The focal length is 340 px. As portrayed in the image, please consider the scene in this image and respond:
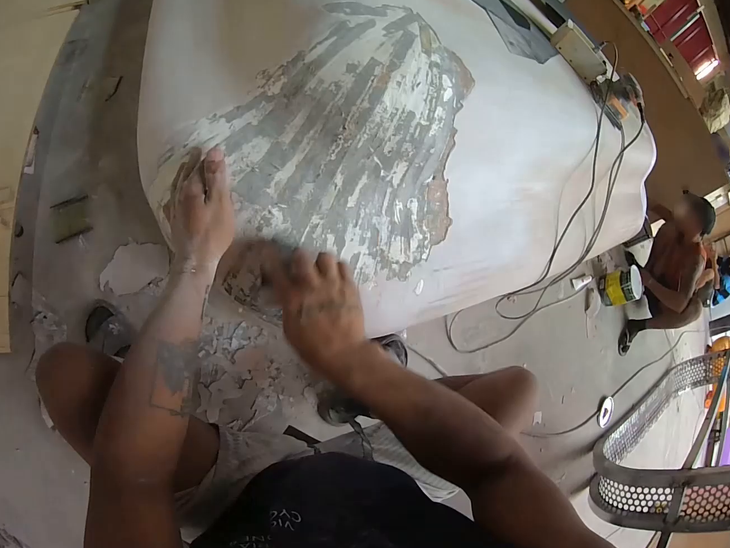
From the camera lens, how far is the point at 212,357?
708mm

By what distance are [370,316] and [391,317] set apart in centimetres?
3.7

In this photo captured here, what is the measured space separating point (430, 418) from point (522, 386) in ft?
0.896

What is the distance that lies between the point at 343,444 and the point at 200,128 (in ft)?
1.750

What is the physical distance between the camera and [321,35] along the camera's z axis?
1.108ft

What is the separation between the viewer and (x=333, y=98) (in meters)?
0.375

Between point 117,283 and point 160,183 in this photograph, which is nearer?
point 160,183

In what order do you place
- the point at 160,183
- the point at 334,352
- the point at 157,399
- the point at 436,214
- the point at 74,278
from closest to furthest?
the point at 157,399, the point at 334,352, the point at 160,183, the point at 436,214, the point at 74,278

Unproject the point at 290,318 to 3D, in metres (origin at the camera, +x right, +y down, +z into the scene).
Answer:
(-0.076, 0.047, 0.349)

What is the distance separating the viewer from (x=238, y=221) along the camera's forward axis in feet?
1.356

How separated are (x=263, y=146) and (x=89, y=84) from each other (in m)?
0.867

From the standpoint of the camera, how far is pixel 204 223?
0.316m

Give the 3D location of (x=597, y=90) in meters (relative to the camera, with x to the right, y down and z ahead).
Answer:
(0.620, -0.440, 0.636)

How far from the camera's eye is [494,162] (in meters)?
0.495

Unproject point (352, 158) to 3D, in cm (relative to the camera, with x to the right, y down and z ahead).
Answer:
(-1.4, -14.8, 42.6)

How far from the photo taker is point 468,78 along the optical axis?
15.64 inches

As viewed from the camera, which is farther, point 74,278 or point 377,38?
point 74,278

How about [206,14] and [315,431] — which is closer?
[206,14]

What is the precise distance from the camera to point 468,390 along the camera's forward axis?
1.744 ft

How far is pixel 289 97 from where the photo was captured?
389mm

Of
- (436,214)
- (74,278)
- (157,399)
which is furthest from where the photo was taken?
(74,278)

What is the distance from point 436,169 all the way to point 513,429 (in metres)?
0.429

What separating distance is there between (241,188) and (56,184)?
2.147 feet
